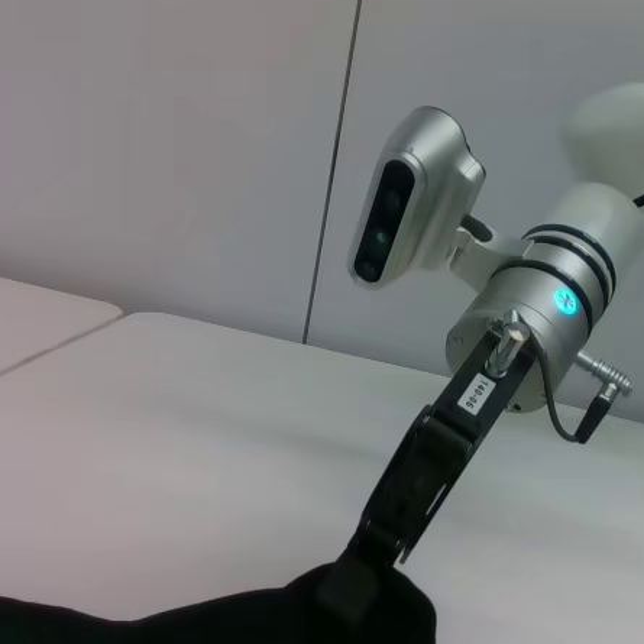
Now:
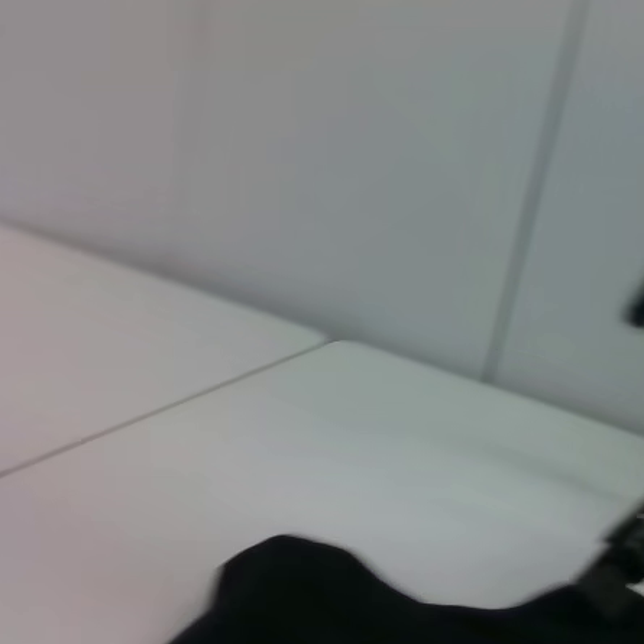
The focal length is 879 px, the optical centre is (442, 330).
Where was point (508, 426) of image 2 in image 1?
[327, 385]
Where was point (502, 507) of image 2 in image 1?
[319, 473]
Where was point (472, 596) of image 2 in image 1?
[283, 576]
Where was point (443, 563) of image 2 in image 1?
[252, 544]
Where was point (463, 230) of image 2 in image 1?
[262, 183]
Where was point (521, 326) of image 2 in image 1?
[334, 279]
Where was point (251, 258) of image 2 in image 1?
[26, 230]
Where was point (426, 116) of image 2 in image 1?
[206, 60]
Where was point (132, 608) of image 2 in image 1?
out of view
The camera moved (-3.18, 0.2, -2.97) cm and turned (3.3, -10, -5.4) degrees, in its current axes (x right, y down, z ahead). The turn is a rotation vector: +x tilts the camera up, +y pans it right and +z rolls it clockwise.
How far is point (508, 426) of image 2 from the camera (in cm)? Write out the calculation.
In image 1: (327, 385)
Lens distortion: small
Corrected for the turn = (327, 385) rotated by (-3.3, 10, 5.4) degrees = (474, 432)
Parallax in x = 474 - 508 = -34 px
Pixels from centre = 474 - 442 = 32 px
Depth = (focal length * move right - pixels from centre * move ahead) / parallax = (879 * (-3.18) - 32 * (-2.97)) / (-34) = (-2795.22 - (-95.04)) / (-34) = -2700.18 / (-34) = 79.4 cm
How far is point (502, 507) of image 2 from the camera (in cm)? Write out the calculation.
In image 1: (319, 473)
Lens distortion: small
Corrected for the turn = (319, 473) rotated by (-3.3, 10, 5.4) degrees = (457, 519)
Parallax in x = 457 - 502 = -45 px
Pixels from centre = 457 - 442 = 15 px
Depth = (focal length * move right - pixels from centre * move ahead) / parallax = (879 * (-3.18) - 15 * (-2.97)) / (-45) = (-2795.22 - (-44.55)) / (-45) = -2750.67 / (-45) = 61.1 cm
